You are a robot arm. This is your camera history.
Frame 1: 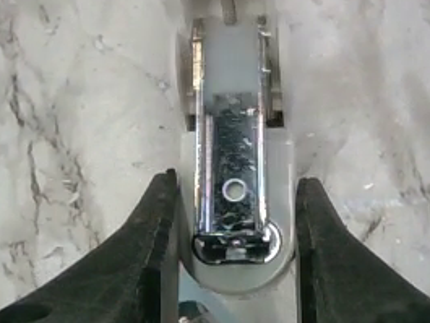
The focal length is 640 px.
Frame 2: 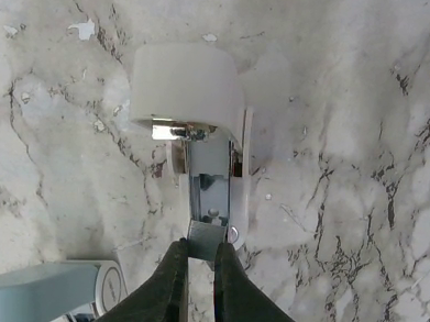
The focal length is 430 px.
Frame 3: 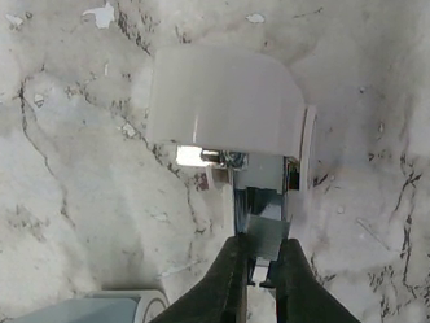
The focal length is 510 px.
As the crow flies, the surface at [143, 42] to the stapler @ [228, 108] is 5.3 cm.
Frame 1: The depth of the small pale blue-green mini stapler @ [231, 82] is 14.7 cm.
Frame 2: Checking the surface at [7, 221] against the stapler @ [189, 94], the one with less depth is the stapler @ [189, 94].
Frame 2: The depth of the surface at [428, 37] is 14.0 cm.
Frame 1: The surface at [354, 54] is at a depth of 31.4 cm.
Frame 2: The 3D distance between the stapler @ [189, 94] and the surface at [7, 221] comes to 15.0 cm.
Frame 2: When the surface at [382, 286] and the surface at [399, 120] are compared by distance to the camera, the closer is the surface at [399, 120].
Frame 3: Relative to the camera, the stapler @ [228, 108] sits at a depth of 11.0 cm.
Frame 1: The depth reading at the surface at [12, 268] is 32.5 cm.
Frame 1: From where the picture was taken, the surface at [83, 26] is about 35.0 cm away.
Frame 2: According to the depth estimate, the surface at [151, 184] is 17.8 cm from the camera.
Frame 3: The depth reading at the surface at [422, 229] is 15.5 cm.
